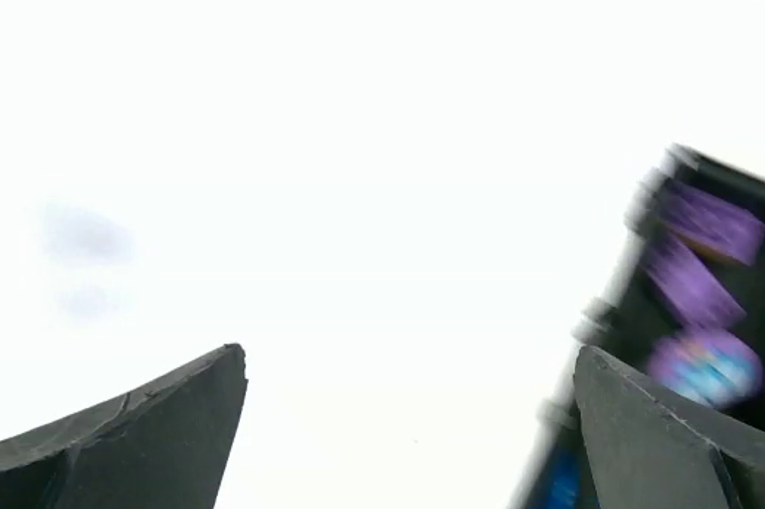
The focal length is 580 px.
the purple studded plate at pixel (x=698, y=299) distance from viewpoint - 37.8 cm
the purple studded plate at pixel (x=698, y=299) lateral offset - Right 18.2 cm
